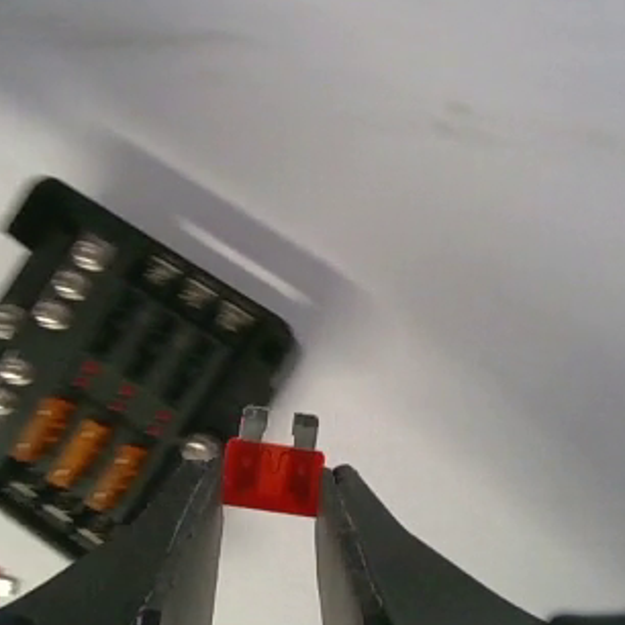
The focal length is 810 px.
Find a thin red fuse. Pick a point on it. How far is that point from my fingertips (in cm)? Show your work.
Where the fingertips would meet: pixel (253, 480), depth ~ 14.9 cm
Thin red fuse: pixel (274, 478), depth ~ 14.8 cm
Ahead = object depth - fingertip depth = 14.8 - 14.9 = -0.1 cm
Right of the fingertips ~ 0.4 cm
Down from the fingertips ~ 0.0 cm
Distance = sqrt(ahead**2 + right**2 + down**2) = sqrt((-0.1)**2 + 0.4**2 + 0.0**2) = 0.4 cm
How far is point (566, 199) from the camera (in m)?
0.24
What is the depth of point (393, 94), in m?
0.25
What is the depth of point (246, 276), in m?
0.25
